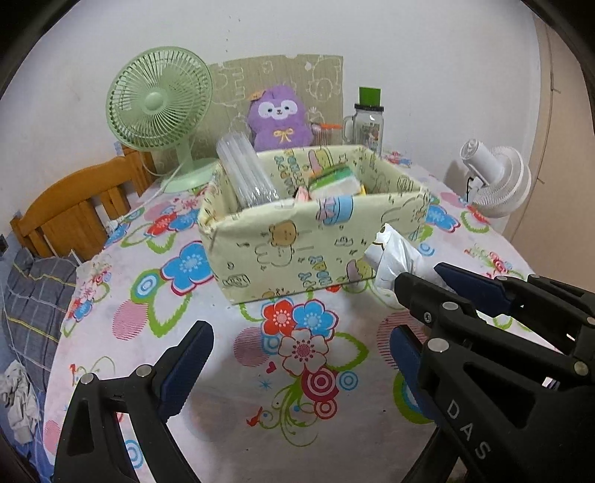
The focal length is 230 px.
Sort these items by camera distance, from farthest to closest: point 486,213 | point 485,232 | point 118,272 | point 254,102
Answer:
point 486,213
point 254,102
point 485,232
point 118,272

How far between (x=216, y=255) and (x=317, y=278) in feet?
0.299

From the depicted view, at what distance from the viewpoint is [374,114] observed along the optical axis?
0.430 metres

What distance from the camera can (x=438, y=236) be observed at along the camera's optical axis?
281mm

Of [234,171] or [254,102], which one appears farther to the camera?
[254,102]

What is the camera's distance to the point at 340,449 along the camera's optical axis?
0.386ft

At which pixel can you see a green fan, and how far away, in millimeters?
(156, 108), 273 millimeters

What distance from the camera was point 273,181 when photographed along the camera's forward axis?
0.921ft

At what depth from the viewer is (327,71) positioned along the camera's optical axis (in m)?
0.451

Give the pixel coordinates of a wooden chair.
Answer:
[74, 212]

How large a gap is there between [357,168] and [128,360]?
0.360m

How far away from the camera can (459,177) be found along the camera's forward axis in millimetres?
721

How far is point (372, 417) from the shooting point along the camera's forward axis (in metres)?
0.133

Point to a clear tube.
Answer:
(245, 175)

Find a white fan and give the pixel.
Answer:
(498, 178)

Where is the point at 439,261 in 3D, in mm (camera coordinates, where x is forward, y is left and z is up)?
(245, -172, -2)

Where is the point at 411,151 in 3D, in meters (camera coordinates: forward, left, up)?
(0.638, -0.372, 0.362)

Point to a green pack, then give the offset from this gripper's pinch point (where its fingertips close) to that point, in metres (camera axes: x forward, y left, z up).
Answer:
(335, 182), offset (0.095, -0.036, 0.114)

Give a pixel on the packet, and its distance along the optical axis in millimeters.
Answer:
[394,256], 125 millimeters

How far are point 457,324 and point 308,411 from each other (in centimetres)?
12.7

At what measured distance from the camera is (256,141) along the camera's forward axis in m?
0.465

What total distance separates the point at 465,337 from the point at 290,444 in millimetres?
137

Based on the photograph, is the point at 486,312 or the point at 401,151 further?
the point at 401,151
